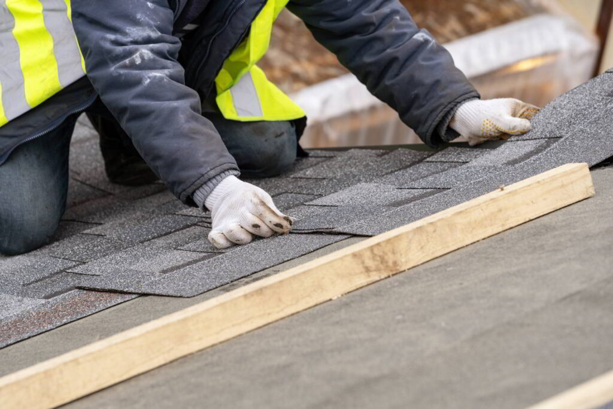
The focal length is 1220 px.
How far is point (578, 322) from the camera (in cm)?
134.3
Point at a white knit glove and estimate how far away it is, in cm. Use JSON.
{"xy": [243, 214], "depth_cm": 176.0}
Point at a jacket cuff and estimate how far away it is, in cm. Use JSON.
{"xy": [211, 185], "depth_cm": 183.4}
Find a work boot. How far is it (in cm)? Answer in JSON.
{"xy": [120, 154], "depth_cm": 245.1}
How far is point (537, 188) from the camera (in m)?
1.635
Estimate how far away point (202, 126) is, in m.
1.847
